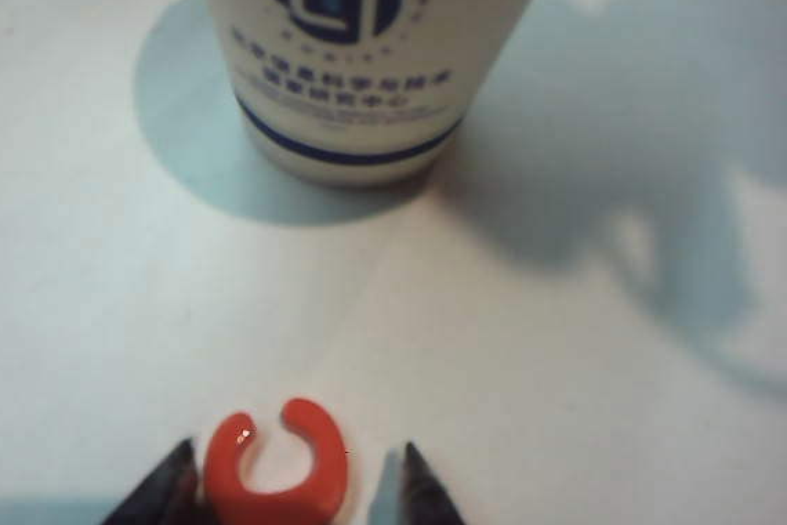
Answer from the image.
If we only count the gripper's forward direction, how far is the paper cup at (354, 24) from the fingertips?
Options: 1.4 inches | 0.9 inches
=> 0.9 inches
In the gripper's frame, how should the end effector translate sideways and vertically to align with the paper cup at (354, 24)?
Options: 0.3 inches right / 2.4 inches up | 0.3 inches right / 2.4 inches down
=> 0.3 inches right / 2.4 inches up
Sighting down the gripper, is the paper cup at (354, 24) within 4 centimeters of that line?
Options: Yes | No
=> No
